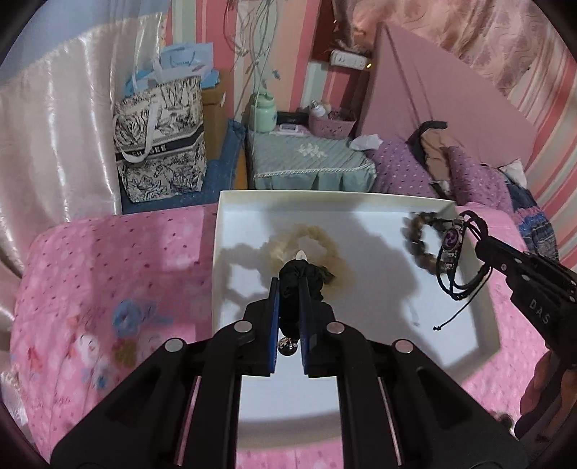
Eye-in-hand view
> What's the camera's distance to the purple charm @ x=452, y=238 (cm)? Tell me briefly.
Depth: 13.6 centimetres.
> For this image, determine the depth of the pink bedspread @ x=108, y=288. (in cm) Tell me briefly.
That's 16.7 centimetres.
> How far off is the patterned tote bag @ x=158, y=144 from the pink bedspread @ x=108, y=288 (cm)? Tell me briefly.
Looks like 40.4 centimetres.
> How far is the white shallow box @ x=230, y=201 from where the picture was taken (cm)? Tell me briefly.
Around 22.7 centimetres.
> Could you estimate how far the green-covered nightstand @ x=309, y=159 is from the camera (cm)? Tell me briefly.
It's roughly 77.9 centimetres from the lens.
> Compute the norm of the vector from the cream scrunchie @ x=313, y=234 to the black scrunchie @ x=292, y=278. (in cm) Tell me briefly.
10.2 centimetres or so.
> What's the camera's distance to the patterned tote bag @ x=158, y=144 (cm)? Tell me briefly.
The camera is 44.3 centimetres from the patterned tote bag @ x=158, y=144.
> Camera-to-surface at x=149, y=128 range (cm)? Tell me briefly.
37.9 centimetres, roughly.
